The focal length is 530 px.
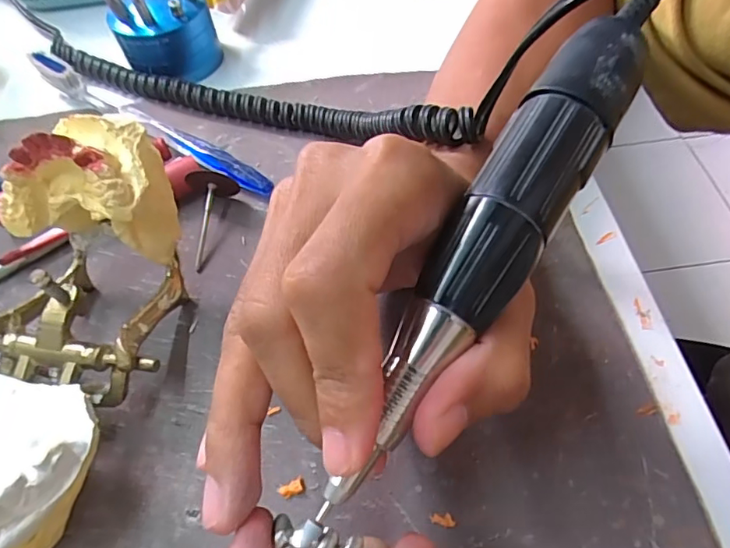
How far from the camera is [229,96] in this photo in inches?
11.93

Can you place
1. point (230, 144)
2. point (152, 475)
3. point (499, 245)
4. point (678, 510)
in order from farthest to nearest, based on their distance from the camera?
point (230, 144), point (152, 475), point (678, 510), point (499, 245)

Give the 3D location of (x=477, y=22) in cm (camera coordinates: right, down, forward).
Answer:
(5.7, -12.8, 26.4)

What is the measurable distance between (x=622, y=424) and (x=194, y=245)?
20.3cm

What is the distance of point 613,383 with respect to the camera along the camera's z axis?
0.653ft

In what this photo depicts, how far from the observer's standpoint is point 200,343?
0.743ft

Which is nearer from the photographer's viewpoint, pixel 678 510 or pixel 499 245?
pixel 499 245

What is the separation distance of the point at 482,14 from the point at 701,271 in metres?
1.08

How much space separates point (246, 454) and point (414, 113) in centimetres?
15.5

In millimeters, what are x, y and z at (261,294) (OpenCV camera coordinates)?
(-25, 5, 128)

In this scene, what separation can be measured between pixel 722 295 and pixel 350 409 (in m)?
1.28

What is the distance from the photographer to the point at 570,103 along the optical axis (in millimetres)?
143

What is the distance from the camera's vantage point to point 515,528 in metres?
0.17

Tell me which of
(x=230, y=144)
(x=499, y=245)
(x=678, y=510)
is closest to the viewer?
(x=499, y=245)

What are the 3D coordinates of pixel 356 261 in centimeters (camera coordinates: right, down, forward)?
(-0.2, -0.3, 11.5)

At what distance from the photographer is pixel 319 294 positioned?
11.2cm

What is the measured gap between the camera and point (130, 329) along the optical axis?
0.20 meters

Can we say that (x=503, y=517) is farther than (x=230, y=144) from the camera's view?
No

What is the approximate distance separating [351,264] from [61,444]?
0.11 meters

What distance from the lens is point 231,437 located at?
0.13m

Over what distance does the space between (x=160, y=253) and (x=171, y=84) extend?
14.1 cm

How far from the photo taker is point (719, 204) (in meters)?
1.06

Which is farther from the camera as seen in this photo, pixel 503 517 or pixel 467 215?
pixel 503 517
